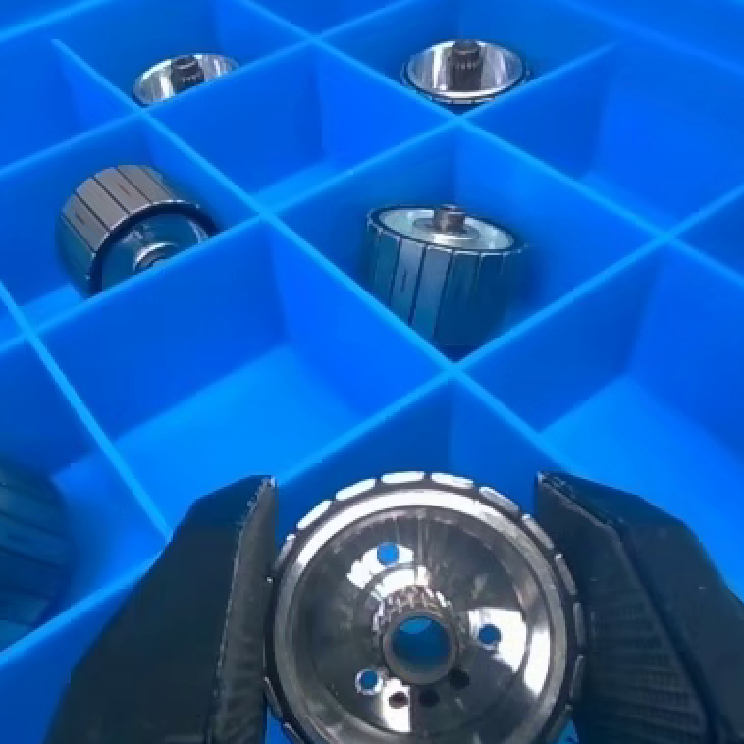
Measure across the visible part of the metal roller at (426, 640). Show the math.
True size ≈ 3.3 cm
Opposite edges: (269, 628), (582, 652)
Size in the image = √((582 − 269)² + (652 − 628)²) = 314 px
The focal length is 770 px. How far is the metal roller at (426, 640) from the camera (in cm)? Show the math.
Depth = focal length × true size / size in the image = 770 × 3.3 / 314 = 8.1 cm
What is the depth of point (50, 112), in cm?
21.6
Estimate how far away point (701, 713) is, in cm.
5.7
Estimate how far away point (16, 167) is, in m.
0.177
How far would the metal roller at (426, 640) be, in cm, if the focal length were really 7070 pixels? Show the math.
Depth = focal length × true size / size in the image = 7070 × 3.3 / 314 = 74.3 cm
